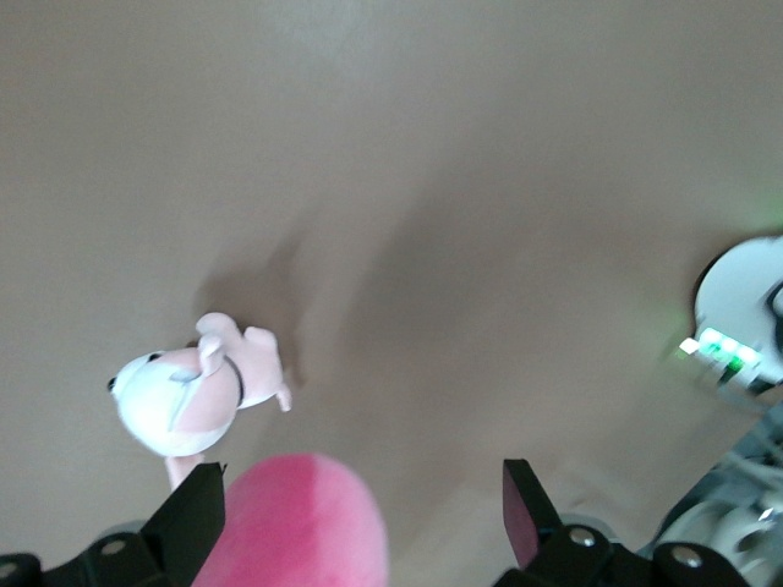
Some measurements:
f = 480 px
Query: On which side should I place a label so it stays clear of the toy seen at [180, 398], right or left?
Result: Right.
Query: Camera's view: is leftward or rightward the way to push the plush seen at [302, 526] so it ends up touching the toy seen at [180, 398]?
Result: Leftward.
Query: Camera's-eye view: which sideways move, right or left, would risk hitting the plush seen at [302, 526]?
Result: Left.
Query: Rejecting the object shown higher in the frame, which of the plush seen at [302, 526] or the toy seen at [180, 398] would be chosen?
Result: The plush.
